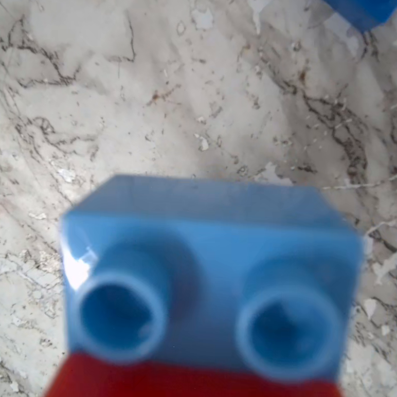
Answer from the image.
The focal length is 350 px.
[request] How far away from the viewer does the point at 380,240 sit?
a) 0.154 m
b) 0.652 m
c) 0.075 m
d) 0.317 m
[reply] a)
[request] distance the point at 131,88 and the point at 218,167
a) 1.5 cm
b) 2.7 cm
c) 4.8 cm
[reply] c)
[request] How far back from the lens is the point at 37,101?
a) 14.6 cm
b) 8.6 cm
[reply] a)
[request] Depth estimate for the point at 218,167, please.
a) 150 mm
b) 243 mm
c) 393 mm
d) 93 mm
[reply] a)
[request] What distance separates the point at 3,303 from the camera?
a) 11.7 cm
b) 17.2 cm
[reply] b)
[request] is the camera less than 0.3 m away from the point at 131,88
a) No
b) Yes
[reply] b)
